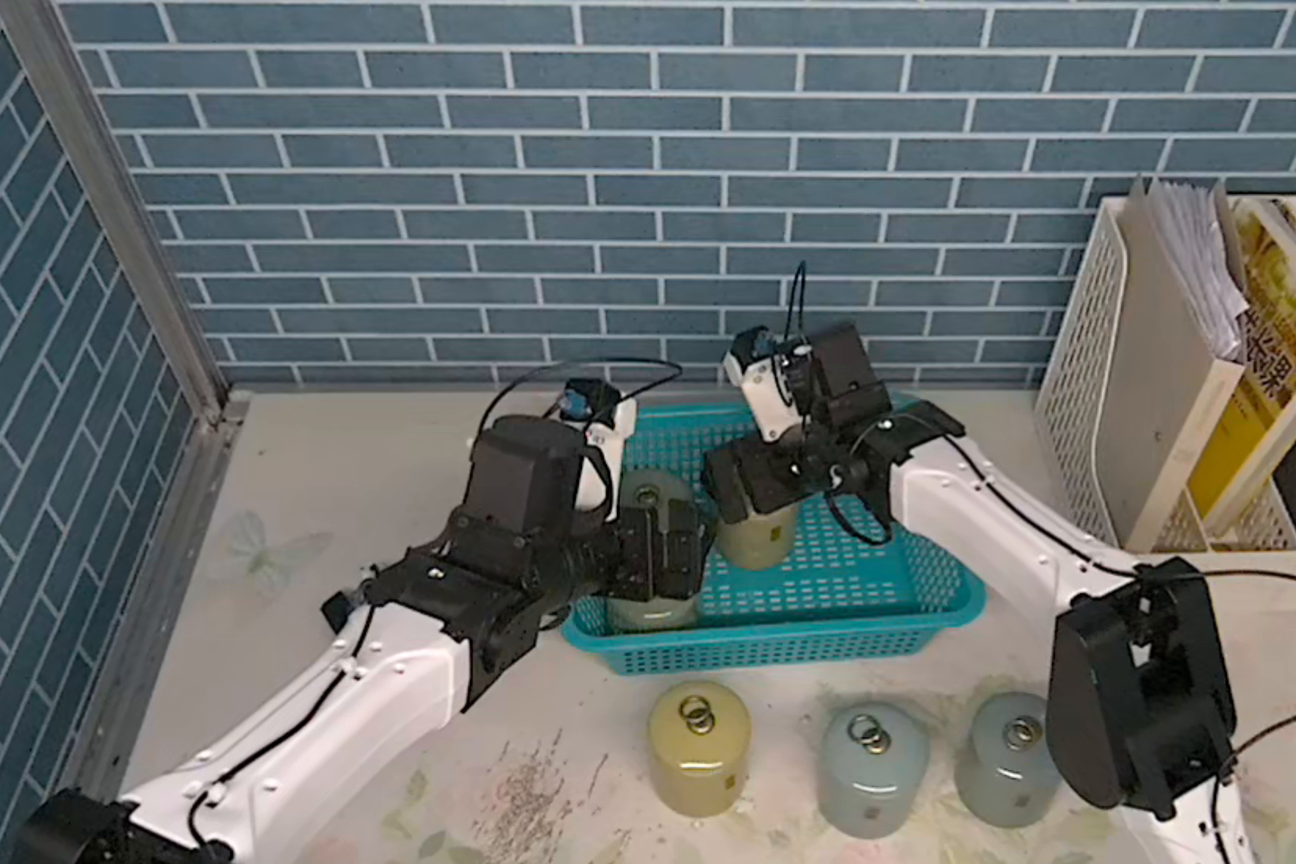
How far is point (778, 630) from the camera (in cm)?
93.6
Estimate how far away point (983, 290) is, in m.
1.182
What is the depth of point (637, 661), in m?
0.975
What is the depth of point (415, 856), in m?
0.913
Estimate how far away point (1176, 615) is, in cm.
64.2
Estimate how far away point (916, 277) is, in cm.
116.2
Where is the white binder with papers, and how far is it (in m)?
(1180, 290), 0.887 m
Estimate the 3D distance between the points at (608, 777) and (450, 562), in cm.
34.4
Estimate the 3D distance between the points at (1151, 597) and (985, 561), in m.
0.099
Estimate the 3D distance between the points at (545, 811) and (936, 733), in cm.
33.4
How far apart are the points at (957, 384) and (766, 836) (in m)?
0.571
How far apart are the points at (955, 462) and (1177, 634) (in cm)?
18.3
